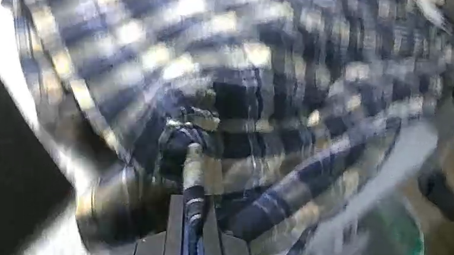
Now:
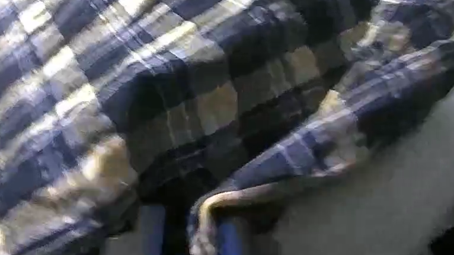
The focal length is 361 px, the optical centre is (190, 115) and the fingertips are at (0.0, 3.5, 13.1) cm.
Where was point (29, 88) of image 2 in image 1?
[105, 46]
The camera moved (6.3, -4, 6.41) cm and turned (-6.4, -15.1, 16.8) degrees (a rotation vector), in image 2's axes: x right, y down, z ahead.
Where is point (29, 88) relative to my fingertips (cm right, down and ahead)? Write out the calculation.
In image 1: (105, 46)
Lens distortion: significant, but it mostly cancels in the depth
Corrected for the turn = (105, 46) rotated by (6.4, 15.1, -16.8) degrees = (178, 20)
Disparity in x = 178 - 29 = 149 px
Pixels from centre = 178 - 190 = -12 px
Depth = (focal length × move right - pixels from centre × move ahead) / disparity = (361 × 6.3 - (-12) × 6.41) / 149 = (2274.3 - (-76.92)) / 149 = 2351.22 / 149 = 15.8 cm
Right of the camera ≈ -7.6 cm
Down from the camera ≈ -1.3 cm
Offset = (right, down, depth) - fingertips = (-7.6, -1.3, 15.8) - (0.0, 3.5, 13.1) = (-7.6, -4.8, 2.7) cm
Between the fingers? no
